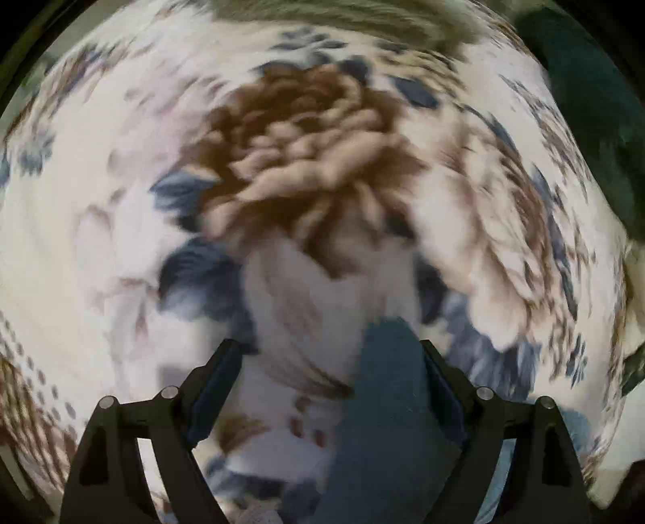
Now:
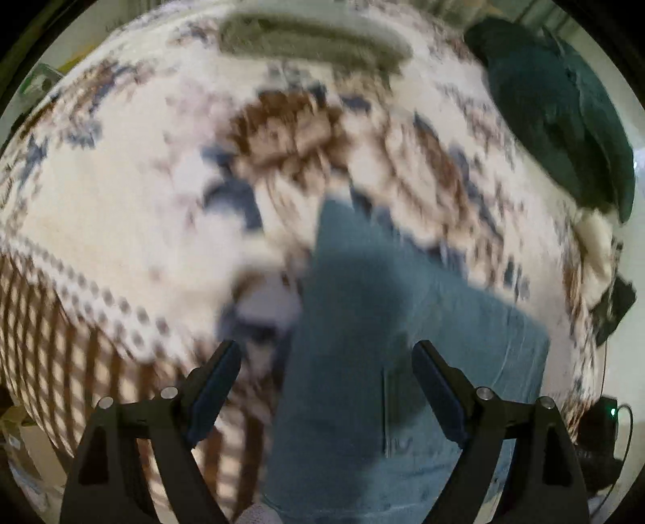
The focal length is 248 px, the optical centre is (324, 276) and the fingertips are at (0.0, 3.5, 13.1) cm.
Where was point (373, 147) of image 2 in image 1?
[448, 173]
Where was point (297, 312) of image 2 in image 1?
[312, 465]
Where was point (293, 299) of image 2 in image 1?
[308, 449]
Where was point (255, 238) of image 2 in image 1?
[244, 358]
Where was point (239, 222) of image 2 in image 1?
[216, 329]
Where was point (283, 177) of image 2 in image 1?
[293, 248]
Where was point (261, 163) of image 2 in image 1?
[255, 205]
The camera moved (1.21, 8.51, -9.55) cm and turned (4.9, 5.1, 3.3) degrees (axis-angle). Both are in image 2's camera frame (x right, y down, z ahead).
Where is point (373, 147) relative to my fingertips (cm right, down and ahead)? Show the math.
Match in image 1: (448, 173)
Lens distortion: too large to triangulate
Depth by eye ≈ 25.3 cm
Right of the camera ≈ 5.6 cm
Down from the camera ≈ -14.7 cm
Offset = (right, down, depth) − fingertips = (5.6, -14.7, 25.3) − (0.0, 3.5, 13.1) = (5.6, -18.2, 12.2) cm
Is that point where the fingertips would close? no
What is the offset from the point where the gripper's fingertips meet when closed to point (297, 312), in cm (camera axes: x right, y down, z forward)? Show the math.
Match in image 1: (312, 465)
Lens distortion: too large to triangulate
Depth by eye ≈ 19.0 cm
Right of the camera = (x − centre x) × depth ÷ focal length = (297 − 324) × 19.0 ÷ 248 = -2.1 cm
Down from the camera = (y − centre y) × depth ÷ focal length = (312 − 276) × 19.0 ÷ 248 = 2.8 cm
Offset = (right, down, depth) − fingertips = (-2.1, 2.8, 19.0) − (0.0, 3.5, 13.1) = (-2.1, -0.7, 5.9) cm
Is that point where the fingertips would close? no
